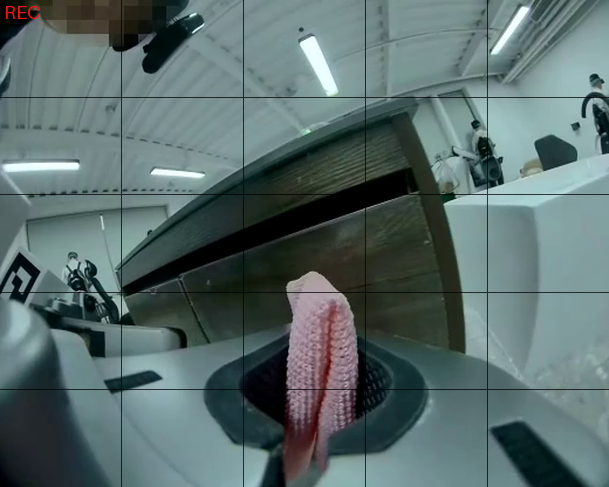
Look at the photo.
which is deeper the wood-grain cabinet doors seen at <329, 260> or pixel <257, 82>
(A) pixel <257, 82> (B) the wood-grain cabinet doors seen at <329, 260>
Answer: (A)
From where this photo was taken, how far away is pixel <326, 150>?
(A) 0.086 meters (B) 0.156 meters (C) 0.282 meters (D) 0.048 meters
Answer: (B)
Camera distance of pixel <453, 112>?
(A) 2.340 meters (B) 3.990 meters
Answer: (A)
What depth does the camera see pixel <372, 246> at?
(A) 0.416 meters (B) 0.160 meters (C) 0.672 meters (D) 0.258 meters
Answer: (B)
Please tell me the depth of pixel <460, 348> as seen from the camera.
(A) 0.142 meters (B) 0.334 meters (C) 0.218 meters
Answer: (A)
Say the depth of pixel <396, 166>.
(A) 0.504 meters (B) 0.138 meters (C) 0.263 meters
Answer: (B)
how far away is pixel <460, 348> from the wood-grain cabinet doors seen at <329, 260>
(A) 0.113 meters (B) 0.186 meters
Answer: (B)
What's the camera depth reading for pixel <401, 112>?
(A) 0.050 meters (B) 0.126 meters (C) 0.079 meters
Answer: (B)
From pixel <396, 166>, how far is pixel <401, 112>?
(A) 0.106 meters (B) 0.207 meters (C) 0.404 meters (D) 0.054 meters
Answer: (D)
